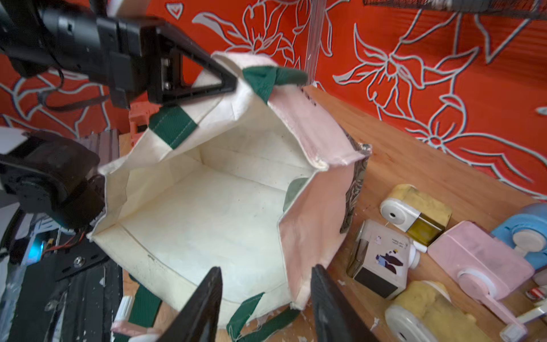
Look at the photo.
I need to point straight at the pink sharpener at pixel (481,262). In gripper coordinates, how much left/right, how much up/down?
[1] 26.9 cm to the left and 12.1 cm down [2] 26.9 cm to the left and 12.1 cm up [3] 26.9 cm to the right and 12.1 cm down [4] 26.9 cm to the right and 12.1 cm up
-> [3] 26.9 cm to the right and 12.1 cm down
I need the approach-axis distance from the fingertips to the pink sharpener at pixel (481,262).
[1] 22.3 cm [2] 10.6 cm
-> [2] 10.6 cm
